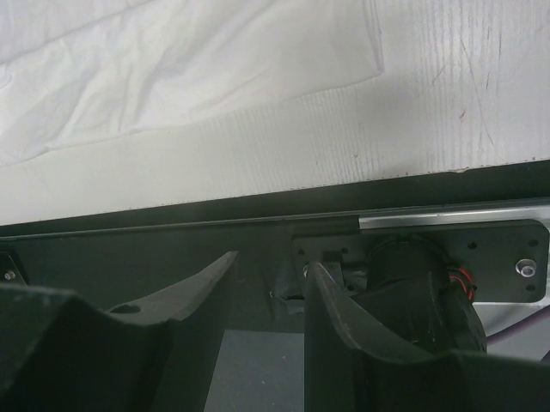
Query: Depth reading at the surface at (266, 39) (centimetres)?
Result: Looks like 24.4 centimeters.
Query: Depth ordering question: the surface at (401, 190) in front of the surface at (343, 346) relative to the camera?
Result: No
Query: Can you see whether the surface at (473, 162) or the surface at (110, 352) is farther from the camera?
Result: The surface at (473, 162).
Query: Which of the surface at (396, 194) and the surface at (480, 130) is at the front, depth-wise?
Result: The closer one is the surface at (480, 130).
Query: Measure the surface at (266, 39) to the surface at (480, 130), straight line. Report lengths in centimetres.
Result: Roughly 16.5 centimeters.
